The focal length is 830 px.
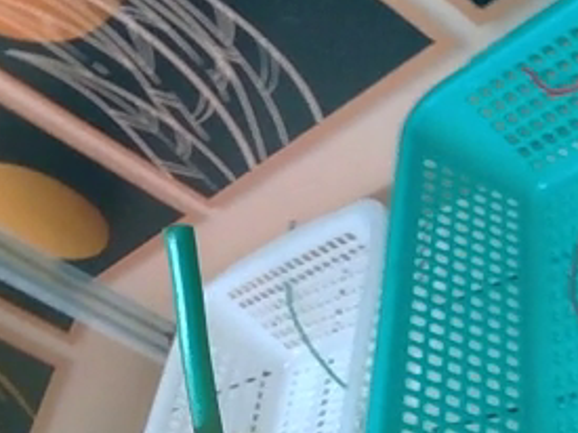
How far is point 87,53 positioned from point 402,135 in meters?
0.282

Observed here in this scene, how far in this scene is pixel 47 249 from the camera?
0.976m

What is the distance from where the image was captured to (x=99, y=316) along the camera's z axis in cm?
102.6

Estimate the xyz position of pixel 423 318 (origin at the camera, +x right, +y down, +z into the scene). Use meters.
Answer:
(0.081, 0.062, 0.521)

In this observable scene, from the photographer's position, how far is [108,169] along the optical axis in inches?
32.57

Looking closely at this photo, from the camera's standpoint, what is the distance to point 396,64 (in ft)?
2.120

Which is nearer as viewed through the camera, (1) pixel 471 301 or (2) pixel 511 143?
(1) pixel 471 301

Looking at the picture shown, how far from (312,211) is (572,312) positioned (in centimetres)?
32.3

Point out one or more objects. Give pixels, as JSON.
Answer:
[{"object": "green cable", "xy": [192, 341]}]

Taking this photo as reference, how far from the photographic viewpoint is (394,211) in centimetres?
56.2

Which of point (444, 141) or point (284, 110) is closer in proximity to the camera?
point (444, 141)

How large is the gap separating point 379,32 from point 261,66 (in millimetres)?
103

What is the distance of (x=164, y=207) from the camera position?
0.859 m

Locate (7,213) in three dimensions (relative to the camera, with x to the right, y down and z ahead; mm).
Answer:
(-325, -3, 931)

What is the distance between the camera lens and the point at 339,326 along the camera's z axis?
2.345ft

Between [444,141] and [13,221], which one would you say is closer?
[444,141]

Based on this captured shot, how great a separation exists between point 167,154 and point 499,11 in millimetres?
341

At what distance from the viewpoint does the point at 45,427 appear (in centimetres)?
94.3
